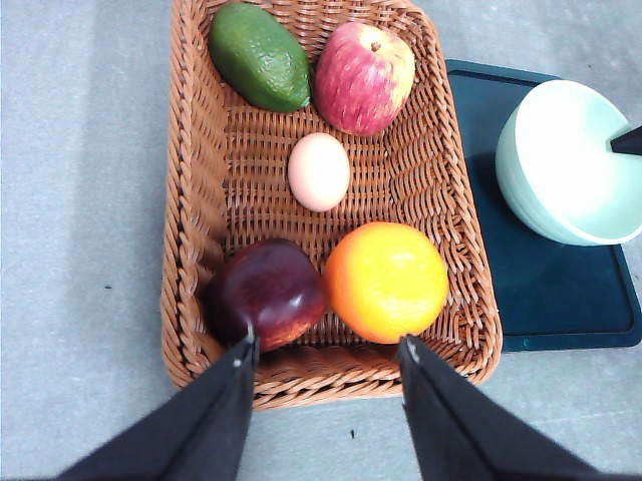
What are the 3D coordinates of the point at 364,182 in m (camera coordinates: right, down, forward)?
(0.024, -0.045, 0.357)

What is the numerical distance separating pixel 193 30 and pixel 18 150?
0.140 meters

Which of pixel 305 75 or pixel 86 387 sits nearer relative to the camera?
pixel 86 387

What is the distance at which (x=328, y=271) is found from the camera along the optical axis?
284mm

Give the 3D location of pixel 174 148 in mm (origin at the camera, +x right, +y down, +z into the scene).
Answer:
(-93, -53, 265)

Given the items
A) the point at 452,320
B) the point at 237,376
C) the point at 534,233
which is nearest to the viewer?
the point at 237,376

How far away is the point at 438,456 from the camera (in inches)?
3.72

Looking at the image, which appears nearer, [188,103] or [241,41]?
[188,103]

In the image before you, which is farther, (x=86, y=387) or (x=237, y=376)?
(x=86, y=387)

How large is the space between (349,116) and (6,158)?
0.230 meters

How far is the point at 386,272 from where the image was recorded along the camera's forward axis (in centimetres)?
26.7

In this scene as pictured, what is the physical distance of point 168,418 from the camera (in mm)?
84

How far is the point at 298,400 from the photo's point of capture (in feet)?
0.769

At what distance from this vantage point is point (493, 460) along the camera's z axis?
0.072 metres

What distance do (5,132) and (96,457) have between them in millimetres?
311

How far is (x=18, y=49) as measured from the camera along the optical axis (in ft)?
1.069

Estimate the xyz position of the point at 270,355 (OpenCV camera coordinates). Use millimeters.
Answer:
(-39, 71, 281)

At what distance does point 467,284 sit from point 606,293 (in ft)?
0.593

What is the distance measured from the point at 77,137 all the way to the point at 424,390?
1.017 feet

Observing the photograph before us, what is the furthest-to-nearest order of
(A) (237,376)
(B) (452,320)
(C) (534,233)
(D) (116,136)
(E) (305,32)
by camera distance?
(C) (534,233)
(E) (305,32)
(D) (116,136)
(B) (452,320)
(A) (237,376)

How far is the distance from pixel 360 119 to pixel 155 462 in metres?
0.287

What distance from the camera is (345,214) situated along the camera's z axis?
1.128 ft

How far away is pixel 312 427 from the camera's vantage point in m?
0.295
